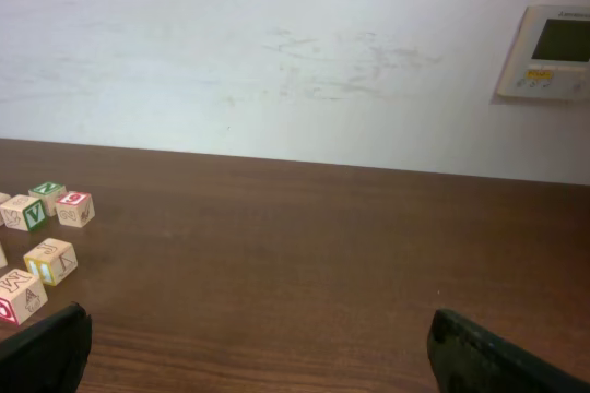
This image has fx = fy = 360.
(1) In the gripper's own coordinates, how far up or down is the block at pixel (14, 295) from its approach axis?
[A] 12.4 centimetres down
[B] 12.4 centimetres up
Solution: [A] 12.4 centimetres down
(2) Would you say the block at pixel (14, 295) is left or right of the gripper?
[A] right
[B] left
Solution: [B] left
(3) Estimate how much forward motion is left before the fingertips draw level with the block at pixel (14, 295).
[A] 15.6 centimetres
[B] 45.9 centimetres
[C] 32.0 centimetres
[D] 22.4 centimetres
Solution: [A] 15.6 centimetres
